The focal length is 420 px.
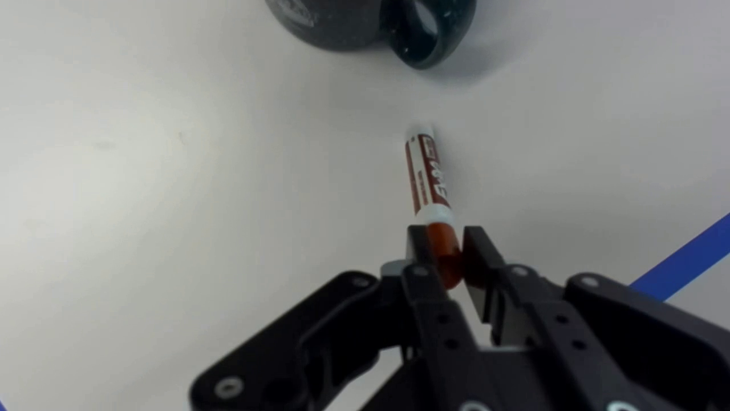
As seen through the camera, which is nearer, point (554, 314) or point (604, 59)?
point (554, 314)

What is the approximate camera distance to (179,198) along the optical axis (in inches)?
9.52

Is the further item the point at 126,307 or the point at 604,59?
the point at 604,59

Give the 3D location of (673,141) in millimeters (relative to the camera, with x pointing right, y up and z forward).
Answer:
(205, 44, 281)

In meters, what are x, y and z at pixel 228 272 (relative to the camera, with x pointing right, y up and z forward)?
(-0.082, -0.039, 0.246)

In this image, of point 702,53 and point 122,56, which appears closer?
point 122,56

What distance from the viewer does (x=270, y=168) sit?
0.248 meters

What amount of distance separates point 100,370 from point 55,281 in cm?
5.7

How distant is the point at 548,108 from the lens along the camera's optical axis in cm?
26.9

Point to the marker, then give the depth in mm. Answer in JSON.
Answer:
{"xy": [427, 172], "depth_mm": 208}

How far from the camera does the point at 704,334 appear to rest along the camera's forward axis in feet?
0.320

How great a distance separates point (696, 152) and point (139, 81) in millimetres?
356

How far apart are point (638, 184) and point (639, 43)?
93 mm

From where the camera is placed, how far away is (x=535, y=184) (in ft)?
0.883

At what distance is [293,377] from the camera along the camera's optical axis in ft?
0.285

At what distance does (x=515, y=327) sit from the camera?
0.110m

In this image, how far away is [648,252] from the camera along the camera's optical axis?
0.922ft

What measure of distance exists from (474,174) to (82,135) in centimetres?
23.0
